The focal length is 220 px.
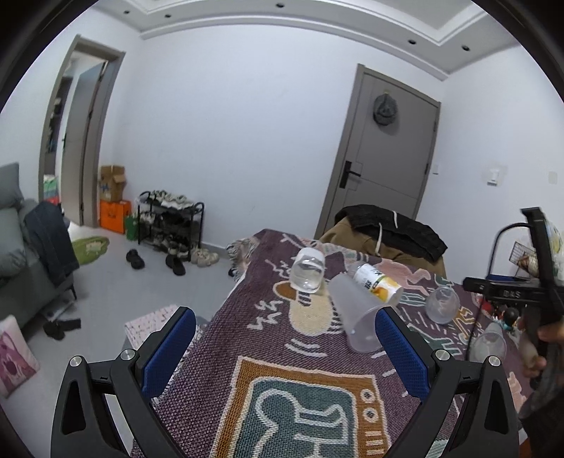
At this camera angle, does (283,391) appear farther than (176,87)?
No

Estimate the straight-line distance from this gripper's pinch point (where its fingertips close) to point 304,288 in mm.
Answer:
292

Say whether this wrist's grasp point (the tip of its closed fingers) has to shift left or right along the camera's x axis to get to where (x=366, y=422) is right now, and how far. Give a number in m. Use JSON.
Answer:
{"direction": "right", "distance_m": 0.092}

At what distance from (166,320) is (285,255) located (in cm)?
45.1

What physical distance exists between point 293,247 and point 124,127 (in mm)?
2355

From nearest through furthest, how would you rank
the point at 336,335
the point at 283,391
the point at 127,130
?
the point at 283,391
the point at 336,335
the point at 127,130

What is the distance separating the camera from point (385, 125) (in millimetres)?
1479

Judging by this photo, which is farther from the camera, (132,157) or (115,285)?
(132,157)

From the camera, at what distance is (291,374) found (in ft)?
0.74

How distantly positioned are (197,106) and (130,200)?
3.910ft

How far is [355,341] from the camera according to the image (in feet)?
0.88

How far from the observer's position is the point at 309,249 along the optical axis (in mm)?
461

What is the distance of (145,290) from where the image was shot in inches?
50.10

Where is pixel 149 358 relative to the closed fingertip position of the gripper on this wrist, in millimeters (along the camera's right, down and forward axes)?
(-51, 8, -68)

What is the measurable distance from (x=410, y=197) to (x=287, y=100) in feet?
4.40

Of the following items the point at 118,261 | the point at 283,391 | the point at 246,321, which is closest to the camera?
the point at 283,391

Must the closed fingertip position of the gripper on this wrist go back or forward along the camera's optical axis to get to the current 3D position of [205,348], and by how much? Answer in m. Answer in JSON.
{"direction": "forward", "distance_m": 0.076}

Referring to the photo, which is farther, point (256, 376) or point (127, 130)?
point (127, 130)

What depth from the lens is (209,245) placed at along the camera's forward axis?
6.415 ft

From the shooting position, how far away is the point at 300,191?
1747 millimetres

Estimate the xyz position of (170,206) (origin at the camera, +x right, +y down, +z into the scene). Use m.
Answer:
(-0.937, -0.318, 1.603)

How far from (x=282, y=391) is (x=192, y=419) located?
102 millimetres

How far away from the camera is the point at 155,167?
173.2 centimetres

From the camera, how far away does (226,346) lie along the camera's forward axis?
23.0 cm

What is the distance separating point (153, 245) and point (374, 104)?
234.8 cm

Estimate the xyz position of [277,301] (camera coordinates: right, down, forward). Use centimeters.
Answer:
(-1.0, 9.7, 36.3)

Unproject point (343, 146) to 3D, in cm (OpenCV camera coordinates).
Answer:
(47.9, -79.1, 158.2)
